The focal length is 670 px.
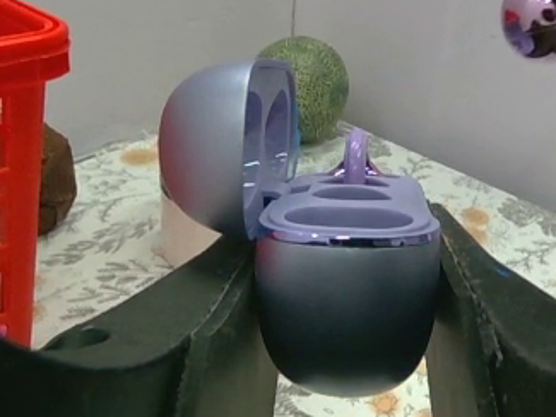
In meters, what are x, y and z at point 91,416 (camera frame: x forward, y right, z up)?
(0.052, -0.013, -0.015)

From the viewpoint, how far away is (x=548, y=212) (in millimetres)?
693

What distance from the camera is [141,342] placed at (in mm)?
77

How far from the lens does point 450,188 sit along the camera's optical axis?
725mm

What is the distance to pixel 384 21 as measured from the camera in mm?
810

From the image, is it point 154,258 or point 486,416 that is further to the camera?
point 154,258

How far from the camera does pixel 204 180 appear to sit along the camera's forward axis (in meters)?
0.09

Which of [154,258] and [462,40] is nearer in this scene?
[154,258]

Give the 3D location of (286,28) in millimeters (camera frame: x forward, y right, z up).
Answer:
(919, 12, 251)

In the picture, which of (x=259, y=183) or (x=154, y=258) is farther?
(x=154, y=258)

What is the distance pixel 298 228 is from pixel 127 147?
695 millimetres

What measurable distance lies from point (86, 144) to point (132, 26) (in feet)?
0.47

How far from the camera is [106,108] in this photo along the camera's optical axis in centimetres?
77.7

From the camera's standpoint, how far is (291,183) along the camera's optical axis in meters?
0.12

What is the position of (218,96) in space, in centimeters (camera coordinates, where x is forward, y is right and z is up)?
(9.2, -0.8, 1.5)

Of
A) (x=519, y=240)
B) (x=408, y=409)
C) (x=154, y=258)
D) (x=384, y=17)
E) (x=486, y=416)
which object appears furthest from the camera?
(x=384, y=17)

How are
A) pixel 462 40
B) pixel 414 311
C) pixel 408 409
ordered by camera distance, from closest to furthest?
pixel 414 311 → pixel 408 409 → pixel 462 40

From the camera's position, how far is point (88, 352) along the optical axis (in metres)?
0.07

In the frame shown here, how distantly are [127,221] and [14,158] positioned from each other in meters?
0.27

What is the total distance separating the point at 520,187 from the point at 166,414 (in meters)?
0.75

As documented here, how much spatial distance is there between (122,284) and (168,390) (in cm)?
50.9

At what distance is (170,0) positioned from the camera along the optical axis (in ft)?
2.52

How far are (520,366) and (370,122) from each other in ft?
2.75
